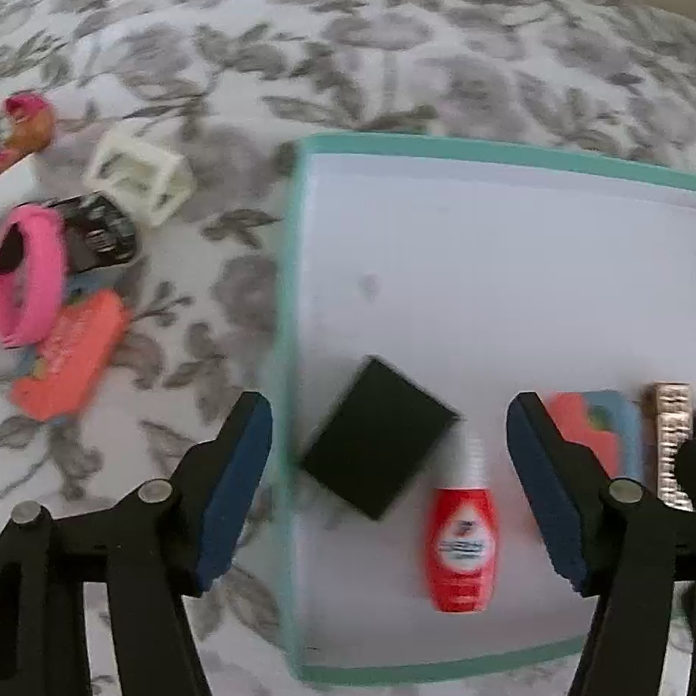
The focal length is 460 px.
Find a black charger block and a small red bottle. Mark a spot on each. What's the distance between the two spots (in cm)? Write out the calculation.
Black charger block: at (377, 440), depth ≈ 15.8 cm
Small red bottle: at (461, 535), depth ≈ 15.5 cm
Difference across the image ≈ 5.0 cm
Depth difference = 15.8 - 15.5 = 0.3 cm
Total distance = √(difference across the image² + depth difference²) = √(5.0² + 0.3²) = 5.0 cm
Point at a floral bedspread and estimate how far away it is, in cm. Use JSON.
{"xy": [227, 48], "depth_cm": 26.0}
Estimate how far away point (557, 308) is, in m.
0.214
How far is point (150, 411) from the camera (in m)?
0.181
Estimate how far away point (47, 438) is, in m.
0.168
